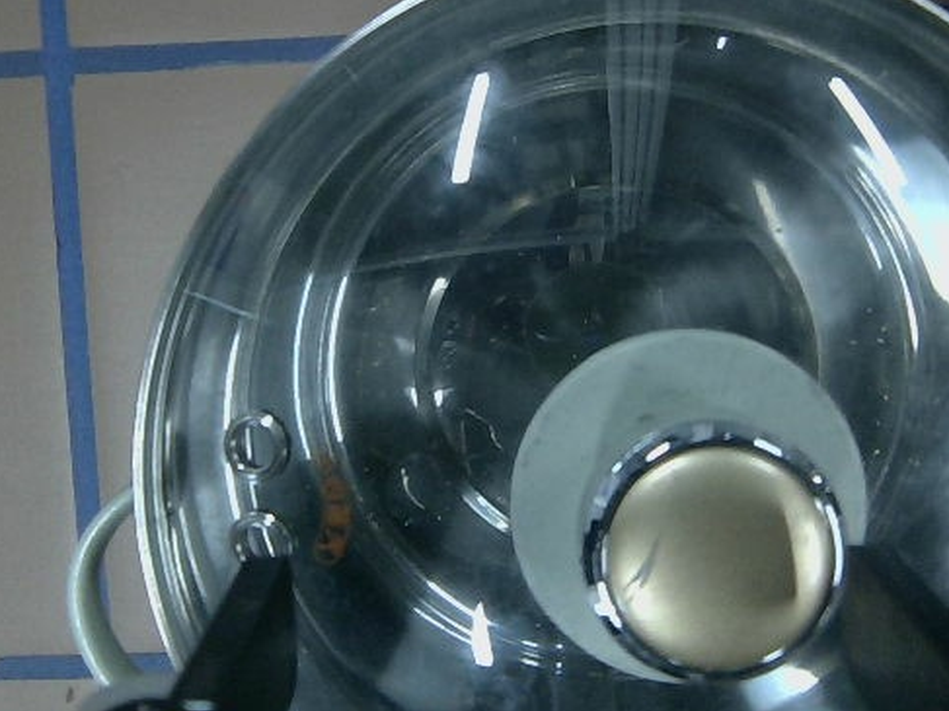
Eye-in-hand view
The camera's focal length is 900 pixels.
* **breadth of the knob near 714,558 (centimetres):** 4
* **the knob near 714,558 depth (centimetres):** 14
